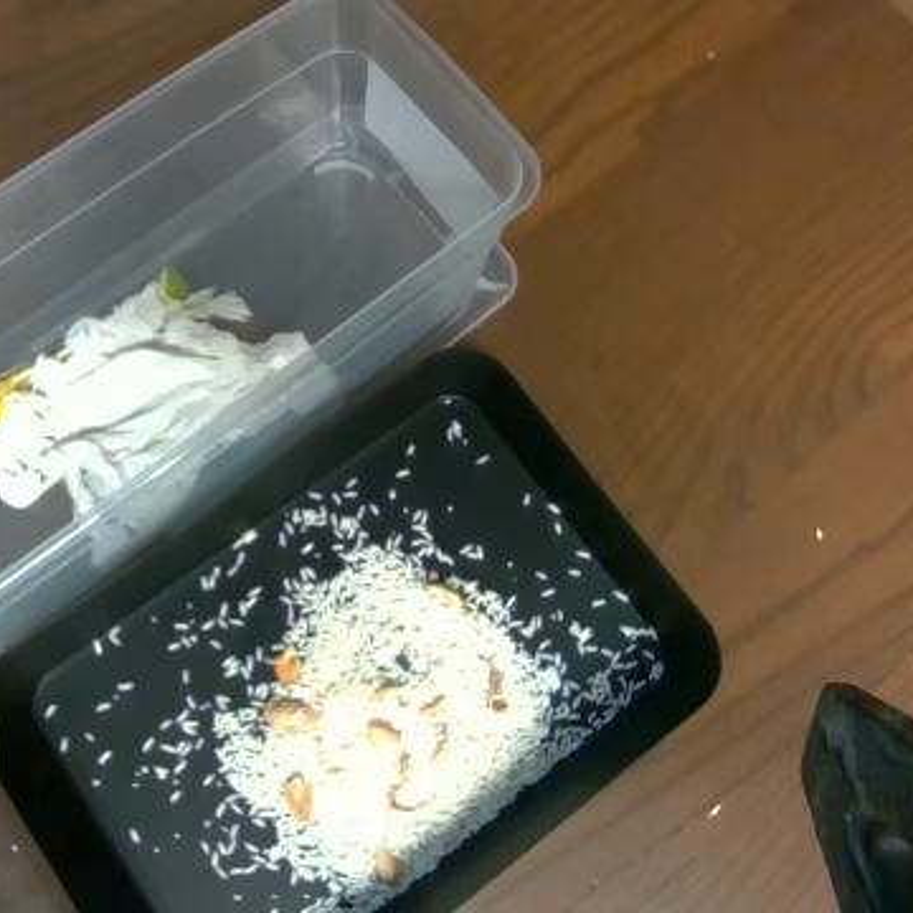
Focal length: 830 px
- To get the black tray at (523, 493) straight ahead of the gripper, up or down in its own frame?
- Down
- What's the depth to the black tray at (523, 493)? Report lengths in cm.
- Approx. 39.9 cm
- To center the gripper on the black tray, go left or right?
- Right
